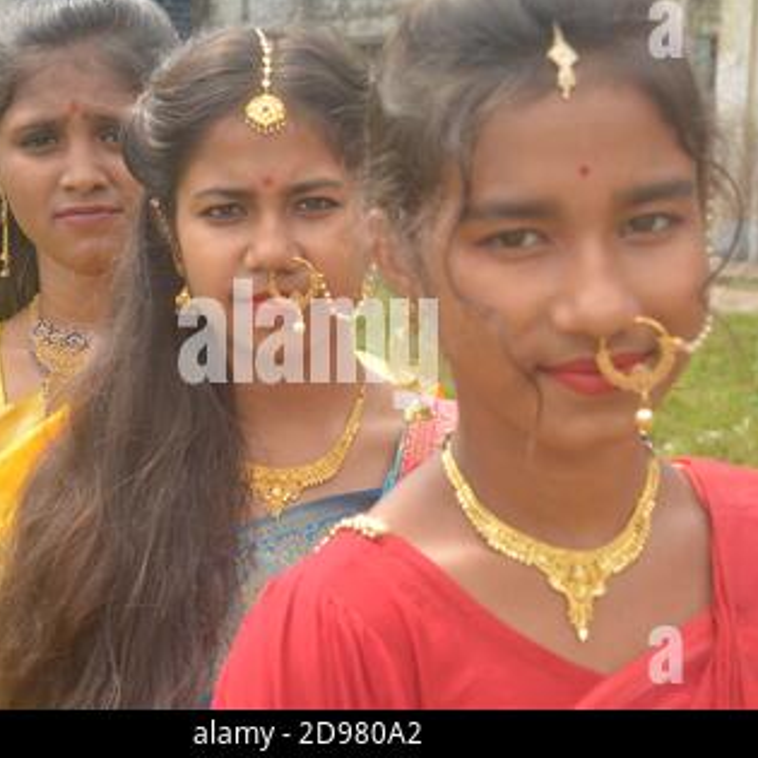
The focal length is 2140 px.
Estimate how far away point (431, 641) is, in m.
1.217
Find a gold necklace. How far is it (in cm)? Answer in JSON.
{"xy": [559, 559], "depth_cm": 127.5}
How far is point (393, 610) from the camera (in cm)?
121.9
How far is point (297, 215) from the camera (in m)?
1.587
